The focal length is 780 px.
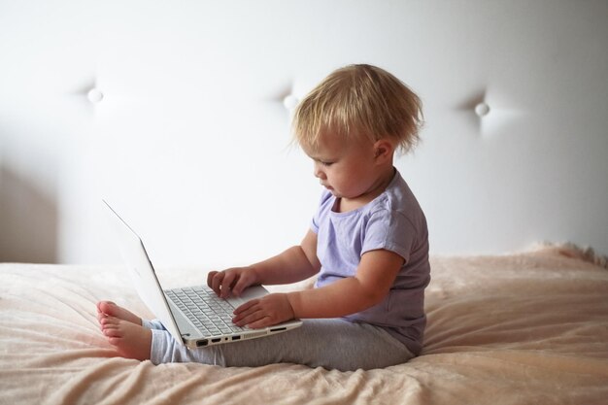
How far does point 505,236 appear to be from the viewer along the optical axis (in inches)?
80.1

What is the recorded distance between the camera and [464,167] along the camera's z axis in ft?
6.56

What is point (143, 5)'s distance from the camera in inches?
74.9

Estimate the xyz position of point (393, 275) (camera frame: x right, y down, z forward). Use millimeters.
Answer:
(146, 118, 1271)

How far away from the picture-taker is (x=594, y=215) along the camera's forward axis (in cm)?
204

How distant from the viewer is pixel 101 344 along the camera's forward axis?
1.29 metres

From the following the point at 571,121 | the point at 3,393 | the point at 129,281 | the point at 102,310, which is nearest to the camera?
the point at 3,393

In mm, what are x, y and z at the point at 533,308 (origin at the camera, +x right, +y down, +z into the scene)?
(464, 214, 1579)

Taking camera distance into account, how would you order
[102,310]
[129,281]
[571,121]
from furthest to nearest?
[571,121]
[129,281]
[102,310]

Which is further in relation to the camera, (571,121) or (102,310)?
(571,121)

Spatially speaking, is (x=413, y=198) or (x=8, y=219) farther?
(x=8, y=219)

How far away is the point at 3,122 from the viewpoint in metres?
1.91

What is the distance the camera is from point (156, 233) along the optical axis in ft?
6.54

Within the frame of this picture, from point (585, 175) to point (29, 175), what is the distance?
1408 mm

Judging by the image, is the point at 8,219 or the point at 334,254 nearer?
the point at 334,254

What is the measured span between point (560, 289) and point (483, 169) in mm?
420

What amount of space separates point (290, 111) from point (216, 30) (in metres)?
0.27

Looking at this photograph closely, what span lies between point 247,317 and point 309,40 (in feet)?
3.03

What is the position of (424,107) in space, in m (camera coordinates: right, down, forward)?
(0.31, -0.24, 1.99)

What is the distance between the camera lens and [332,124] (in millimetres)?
1291

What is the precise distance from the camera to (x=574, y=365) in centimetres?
127

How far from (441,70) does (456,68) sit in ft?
0.13

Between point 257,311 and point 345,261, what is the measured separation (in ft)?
0.71
